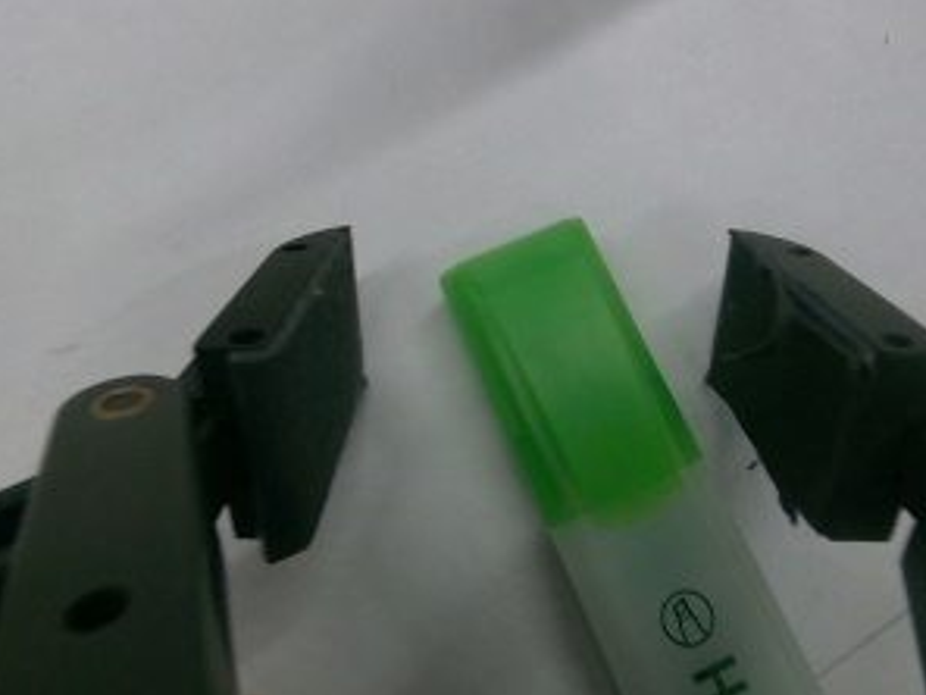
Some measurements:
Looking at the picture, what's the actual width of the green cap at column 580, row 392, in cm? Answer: 2.2
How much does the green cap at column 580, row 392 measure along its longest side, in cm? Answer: 4.1
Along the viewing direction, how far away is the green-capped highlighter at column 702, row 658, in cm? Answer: 8.7
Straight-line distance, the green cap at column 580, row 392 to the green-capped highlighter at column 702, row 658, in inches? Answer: 1.5
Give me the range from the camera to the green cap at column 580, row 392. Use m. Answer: 0.093
